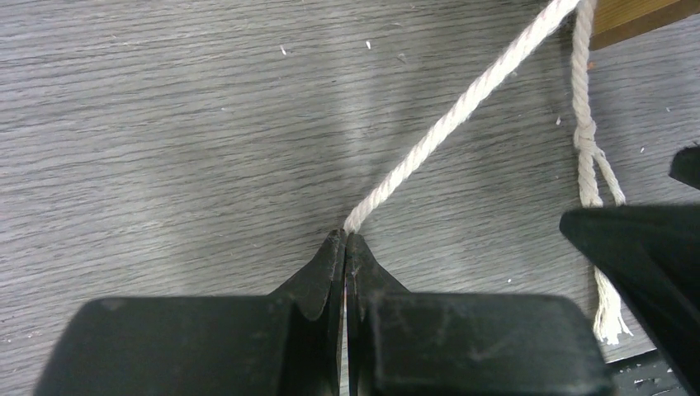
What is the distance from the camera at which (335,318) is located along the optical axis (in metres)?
0.081

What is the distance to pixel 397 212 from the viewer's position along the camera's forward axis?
0.155m

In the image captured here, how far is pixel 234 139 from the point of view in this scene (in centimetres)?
14.1

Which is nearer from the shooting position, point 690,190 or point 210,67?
point 210,67

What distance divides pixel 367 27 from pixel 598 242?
0.396 feet

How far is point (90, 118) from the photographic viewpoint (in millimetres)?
131

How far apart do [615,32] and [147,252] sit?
20.9 cm

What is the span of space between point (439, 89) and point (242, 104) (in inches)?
3.25

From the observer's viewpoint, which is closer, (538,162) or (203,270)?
(203,270)

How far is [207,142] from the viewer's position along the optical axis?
0.139 m

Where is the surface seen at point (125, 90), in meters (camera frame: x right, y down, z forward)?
(-0.084, -0.041, 0.132)

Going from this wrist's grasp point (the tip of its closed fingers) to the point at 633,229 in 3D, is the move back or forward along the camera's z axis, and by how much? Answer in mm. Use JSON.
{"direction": "back", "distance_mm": 38}

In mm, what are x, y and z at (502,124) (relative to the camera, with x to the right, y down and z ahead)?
(69, -34, 160)

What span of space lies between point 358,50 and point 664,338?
148 millimetres

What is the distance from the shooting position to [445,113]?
0.506 ft

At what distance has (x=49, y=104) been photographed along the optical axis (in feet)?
0.422

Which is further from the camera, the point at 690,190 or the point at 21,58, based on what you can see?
the point at 690,190

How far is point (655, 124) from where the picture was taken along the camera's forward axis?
0.173 metres

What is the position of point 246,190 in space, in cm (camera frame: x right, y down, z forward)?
(-4.2, -0.4, 14.4)

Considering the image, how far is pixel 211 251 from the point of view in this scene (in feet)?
0.471

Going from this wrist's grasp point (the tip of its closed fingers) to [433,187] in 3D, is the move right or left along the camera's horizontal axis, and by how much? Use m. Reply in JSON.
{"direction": "right", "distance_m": 0.039}

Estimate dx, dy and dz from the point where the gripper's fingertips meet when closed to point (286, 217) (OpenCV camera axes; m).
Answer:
(-0.024, -0.011, -0.002)

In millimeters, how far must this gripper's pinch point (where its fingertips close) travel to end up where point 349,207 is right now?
15

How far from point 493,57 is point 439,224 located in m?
0.077

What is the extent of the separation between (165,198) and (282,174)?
4.6 centimetres
